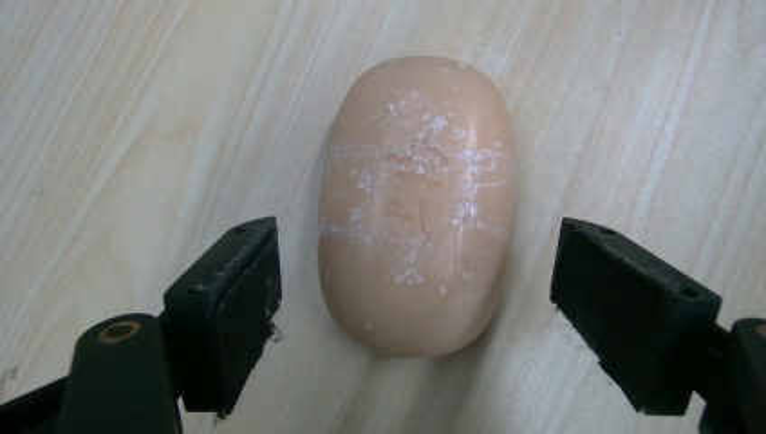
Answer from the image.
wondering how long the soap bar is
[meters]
End to end, the soap bar spans about 0.089 m.
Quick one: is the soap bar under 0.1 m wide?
yes
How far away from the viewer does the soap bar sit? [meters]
Relative to the camera, the soap bar sits at a depth of 0.110 m.
